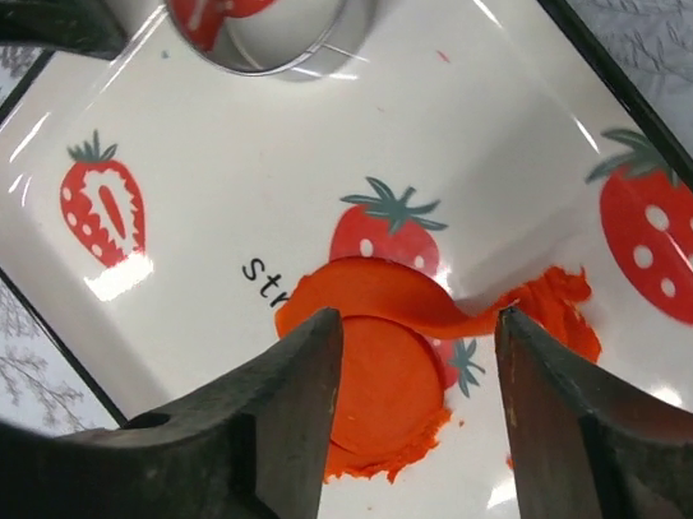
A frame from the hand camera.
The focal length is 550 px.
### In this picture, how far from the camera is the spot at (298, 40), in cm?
Seen from the camera, the spot at (298, 40) lies at a depth of 22.0 cm.

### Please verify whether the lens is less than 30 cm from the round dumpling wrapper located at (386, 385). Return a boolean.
true

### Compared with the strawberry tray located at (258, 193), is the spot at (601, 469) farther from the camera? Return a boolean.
false

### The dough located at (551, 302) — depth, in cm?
The distance between the lens and the dough located at (551, 302) is 20.3 cm.

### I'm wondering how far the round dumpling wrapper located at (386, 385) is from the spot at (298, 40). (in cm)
The real-world distance between the spot at (298, 40) and the round dumpling wrapper located at (386, 385) is approximately 14.5 cm.

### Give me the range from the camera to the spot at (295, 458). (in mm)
The spot at (295, 458) lies at roughly 97 mm from the camera.

